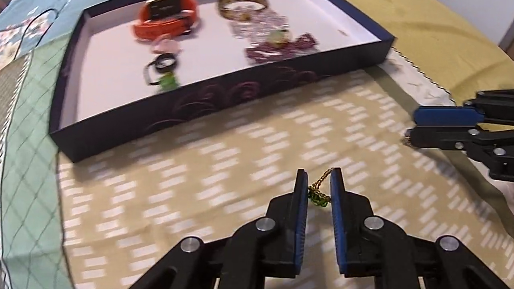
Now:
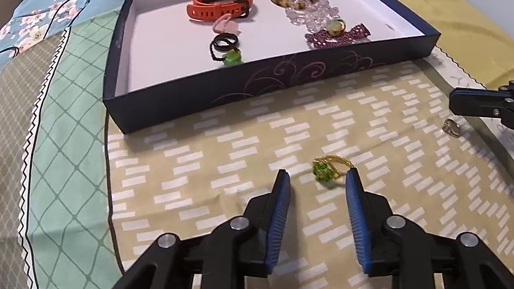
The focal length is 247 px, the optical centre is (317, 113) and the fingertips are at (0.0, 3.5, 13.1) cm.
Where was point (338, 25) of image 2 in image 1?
[281, 36]
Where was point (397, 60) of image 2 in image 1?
[346, 70]
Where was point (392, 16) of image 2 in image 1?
[346, 22]
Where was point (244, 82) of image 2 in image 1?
[171, 108]
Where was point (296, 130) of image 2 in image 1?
[226, 156]
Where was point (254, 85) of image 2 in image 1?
[182, 111]
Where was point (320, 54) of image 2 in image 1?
[255, 72]
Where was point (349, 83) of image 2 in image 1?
[287, 100]
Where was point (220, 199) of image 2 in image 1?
[151, 228]
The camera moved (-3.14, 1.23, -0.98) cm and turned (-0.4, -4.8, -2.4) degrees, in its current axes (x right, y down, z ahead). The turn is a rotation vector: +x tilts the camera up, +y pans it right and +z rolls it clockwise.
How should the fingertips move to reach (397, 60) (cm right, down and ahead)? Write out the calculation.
In image 1: (346, 70)
Lens distortion: too large to triangulate
Depth ≈ 22.6 cm
Right of the camera ≈ 7.7 cm
Down from the camera ≈ -5.1 cm
From the fingertips = (right, down, depth) - fingertips = (7.7, -5.1, 22.6) - (0.0, 3.5, 13.1) = (7.7, -8.6, 9.5) cm
Between the fingers? no
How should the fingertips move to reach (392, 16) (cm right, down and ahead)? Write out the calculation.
In image 1: (346, 22)
Lens distortion: too large to triangulate
Depth ≈ 28.1 cm
Right of the camera ≈ 9.4 cm
Down from the camera ≈ -12.1 cm
From the fingertips = (right, down, depth) - fingertips = (9.4, -12.1, 28.1) - (0.0, 3.5, 13.1) = (9.4, -15.6, 15.0) cm
Between the fingers? no
